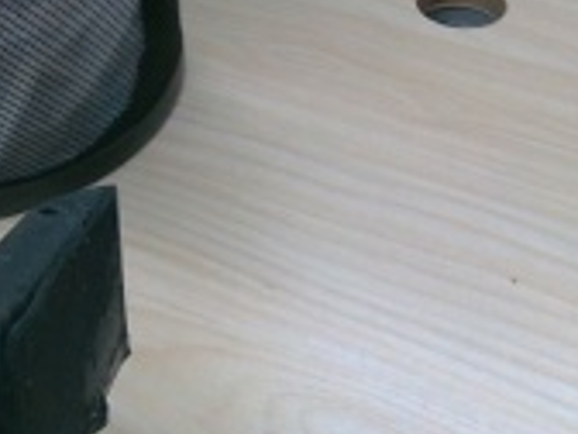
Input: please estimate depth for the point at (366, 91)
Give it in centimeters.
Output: roughly 35.8 cm
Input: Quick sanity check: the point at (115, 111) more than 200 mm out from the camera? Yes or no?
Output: yes
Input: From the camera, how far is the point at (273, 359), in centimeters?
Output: roughly 26.0 cm
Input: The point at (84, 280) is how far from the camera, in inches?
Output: roughly 3.4 in
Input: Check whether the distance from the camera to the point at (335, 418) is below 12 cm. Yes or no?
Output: no
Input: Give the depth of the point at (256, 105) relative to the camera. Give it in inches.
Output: roughly 14.0 in
